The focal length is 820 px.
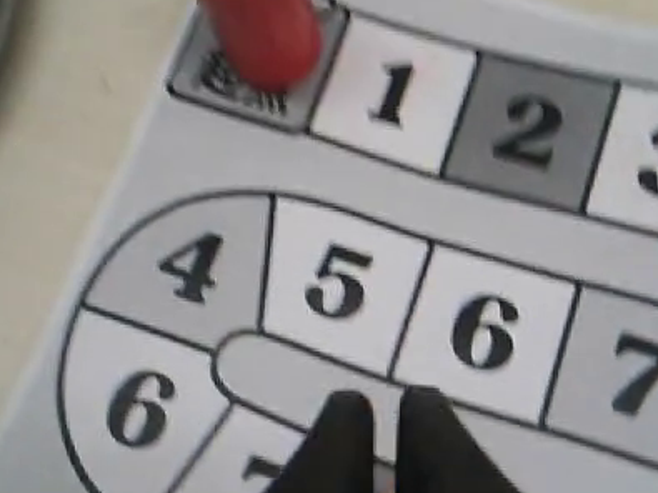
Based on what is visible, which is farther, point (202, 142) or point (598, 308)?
point (202, 142)

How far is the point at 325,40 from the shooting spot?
0.938ft

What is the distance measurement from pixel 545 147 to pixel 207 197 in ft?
0.368

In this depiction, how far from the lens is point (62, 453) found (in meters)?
0.257

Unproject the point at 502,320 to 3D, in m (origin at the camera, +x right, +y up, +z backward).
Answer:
(0.053, -0.023, -0.251)

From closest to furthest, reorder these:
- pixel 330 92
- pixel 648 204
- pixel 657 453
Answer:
1. pixel 657 453
2. pixel 648 204
3. pixel 330 92

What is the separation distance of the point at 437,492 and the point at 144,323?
195 mm

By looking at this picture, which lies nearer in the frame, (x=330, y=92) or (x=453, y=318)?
(x=453, y=318)

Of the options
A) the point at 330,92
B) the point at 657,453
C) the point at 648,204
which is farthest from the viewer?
the point at 330,92

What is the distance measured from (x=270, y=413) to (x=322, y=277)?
46 mm

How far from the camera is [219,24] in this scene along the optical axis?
0.818 feet

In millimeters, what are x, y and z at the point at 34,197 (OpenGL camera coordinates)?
(-100, 17, -284)

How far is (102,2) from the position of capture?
11.90 inches

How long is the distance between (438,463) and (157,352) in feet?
0.607

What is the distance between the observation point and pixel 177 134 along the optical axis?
0.930ft

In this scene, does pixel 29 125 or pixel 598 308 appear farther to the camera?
pixel 29 125

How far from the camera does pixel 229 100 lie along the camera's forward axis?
28.4 cm

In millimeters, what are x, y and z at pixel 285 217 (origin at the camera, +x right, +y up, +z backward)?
(-14, 10, -270)

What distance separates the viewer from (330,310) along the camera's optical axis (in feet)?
0.849

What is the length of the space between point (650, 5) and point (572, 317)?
110 mm

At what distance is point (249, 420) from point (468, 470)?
17.0 centimetres

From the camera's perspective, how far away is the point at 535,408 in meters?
0.242

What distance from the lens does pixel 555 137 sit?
265 millimetres
